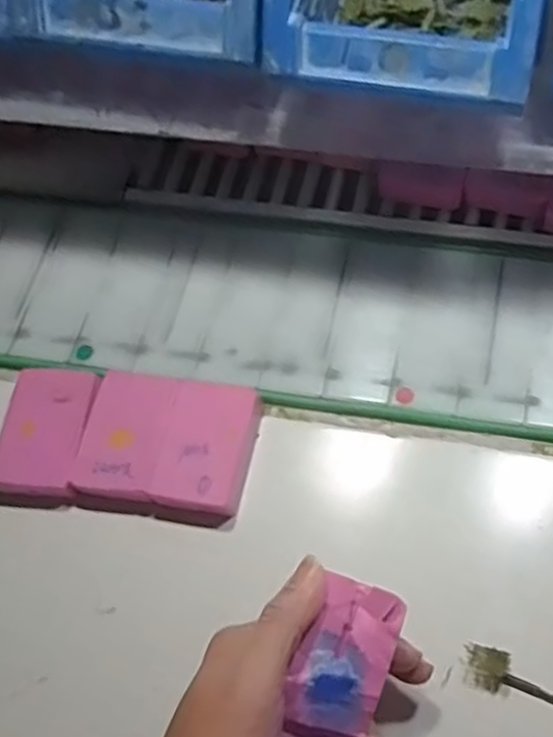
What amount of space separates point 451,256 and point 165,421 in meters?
0.199

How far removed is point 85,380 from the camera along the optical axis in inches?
17.42

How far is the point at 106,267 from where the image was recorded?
49.0cm

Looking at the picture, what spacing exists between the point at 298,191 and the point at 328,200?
0.021 m

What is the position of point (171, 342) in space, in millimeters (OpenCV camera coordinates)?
(-59, -14, 458)

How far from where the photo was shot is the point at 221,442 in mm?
408

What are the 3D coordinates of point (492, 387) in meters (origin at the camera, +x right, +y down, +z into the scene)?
(0.123, 0.011, 0.404)

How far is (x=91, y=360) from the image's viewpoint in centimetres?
46.1

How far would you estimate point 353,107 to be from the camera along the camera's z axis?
1.266 feet

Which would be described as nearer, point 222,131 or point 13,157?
point 222,131

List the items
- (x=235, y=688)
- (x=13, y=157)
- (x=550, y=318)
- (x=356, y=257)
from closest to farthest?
(x=235, y=688)
(x=550, y=318)
(x=356, y=257)
(x=13, y=157)

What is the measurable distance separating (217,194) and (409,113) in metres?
0.176

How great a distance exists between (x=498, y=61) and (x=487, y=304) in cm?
14.7

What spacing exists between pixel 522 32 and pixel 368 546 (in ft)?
1.844

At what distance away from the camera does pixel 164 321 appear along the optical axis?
18.28 inches

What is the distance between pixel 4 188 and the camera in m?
0.554

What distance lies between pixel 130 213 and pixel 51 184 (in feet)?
0.201

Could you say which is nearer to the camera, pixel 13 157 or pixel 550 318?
pixel 550 318

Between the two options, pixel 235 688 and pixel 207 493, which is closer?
pixel 235 688

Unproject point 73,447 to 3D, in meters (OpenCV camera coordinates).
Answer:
(-0.106, 0.044, 0.420)

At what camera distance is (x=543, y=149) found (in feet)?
1.154

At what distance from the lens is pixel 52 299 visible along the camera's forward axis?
485mm

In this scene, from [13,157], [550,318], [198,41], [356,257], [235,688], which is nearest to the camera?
[235,688]
